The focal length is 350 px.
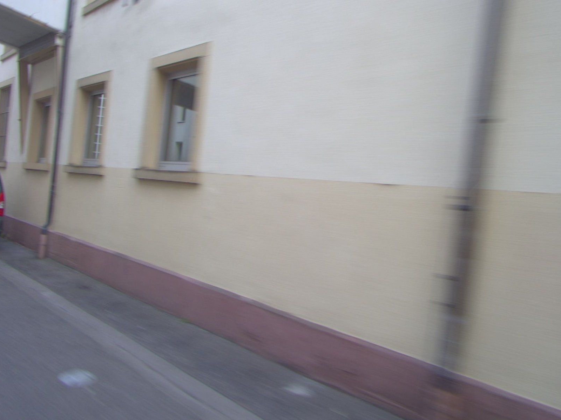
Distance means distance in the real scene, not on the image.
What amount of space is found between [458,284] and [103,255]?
5.41m

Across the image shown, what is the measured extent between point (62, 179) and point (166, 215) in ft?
12.3

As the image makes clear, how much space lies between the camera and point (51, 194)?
24.0 feet

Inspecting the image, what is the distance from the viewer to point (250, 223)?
3875 mm

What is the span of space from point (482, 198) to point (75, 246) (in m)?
6.72

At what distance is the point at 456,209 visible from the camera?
2.44m

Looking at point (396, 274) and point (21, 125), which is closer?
point (396, 274)

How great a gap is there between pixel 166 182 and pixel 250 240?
5.95 feet

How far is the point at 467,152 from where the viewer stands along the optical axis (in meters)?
2.51

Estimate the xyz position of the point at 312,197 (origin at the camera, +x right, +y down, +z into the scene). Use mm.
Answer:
(318, -118, 3348)

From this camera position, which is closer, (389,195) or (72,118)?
(389,195)

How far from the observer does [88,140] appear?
7.02 m

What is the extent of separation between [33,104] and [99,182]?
13.4 ft

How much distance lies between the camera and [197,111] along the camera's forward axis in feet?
14.9

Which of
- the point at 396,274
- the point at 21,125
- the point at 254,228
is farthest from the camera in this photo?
the point at 21,125

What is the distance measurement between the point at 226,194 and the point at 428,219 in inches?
92.7

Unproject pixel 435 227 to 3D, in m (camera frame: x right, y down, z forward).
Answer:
(1.20, 0.13, 2.61)

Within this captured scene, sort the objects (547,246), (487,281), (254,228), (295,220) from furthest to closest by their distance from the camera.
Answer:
(254,228), (295,220), (487,281), (547,246)

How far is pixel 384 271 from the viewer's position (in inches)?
111

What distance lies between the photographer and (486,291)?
2.33 meters

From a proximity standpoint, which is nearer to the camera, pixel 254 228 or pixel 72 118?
pixel 254 228

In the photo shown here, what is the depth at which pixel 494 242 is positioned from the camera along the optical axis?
2349 millimetres

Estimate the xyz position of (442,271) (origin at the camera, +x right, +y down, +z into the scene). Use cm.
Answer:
(123, 45, 254)
